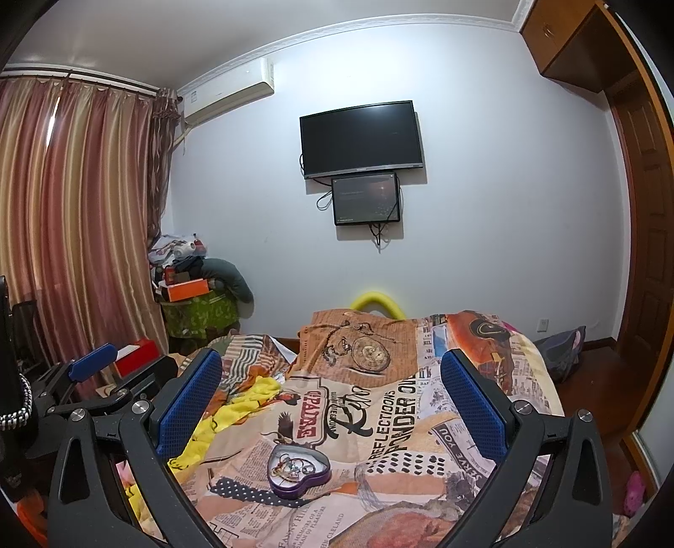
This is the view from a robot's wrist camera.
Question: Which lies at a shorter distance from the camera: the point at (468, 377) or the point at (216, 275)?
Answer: the point at (468, 377)

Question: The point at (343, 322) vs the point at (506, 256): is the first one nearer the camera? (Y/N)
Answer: Y.

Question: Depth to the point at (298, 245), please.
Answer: The depth is 1.74 m.

